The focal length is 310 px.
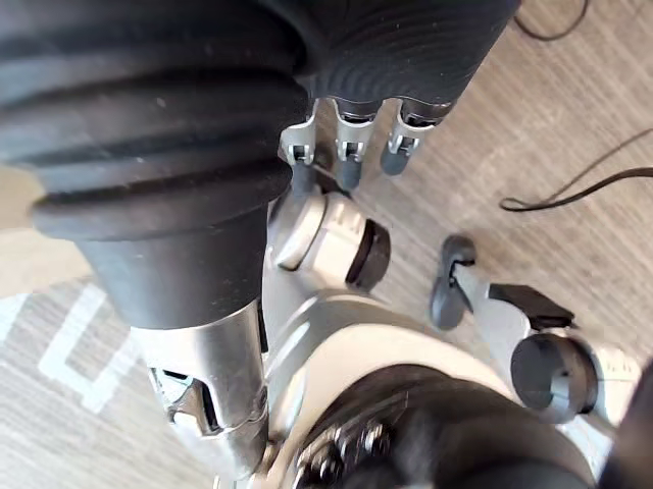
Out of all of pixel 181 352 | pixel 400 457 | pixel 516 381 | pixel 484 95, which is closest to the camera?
pixel 181 352

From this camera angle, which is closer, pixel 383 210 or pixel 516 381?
pixel 516 381

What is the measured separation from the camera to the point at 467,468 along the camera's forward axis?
0.314 feet

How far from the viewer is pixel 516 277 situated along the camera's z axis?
60.7 centimetres

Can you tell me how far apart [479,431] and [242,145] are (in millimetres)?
113

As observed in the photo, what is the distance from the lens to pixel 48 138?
41mm

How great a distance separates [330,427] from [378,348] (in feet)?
0.138

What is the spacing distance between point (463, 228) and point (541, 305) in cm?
21.5

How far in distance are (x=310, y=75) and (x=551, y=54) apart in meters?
0.657

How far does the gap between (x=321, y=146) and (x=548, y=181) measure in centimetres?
41.7

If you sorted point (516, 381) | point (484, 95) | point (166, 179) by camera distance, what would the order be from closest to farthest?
1. point (166, 179)
2. point (516, 381)
3. point (484, 95)

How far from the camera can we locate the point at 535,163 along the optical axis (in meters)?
0.555

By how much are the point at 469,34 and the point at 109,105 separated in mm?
78

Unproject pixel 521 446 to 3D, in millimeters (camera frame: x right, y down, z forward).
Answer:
(65, 61, 99)

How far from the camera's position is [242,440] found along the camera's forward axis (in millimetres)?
96

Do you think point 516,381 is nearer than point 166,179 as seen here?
No

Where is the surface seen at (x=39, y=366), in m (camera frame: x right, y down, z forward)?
(-0.572, 0.226, 0.632)

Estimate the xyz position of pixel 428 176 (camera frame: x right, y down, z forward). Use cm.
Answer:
(19.9, -14.4, 56.1)

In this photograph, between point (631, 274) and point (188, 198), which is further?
point (631, 274)

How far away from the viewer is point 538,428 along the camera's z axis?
10.7 centimetres

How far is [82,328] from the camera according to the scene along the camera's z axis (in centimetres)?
61.2

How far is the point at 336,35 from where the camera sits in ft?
0.209

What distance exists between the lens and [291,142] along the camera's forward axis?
0.552 feet
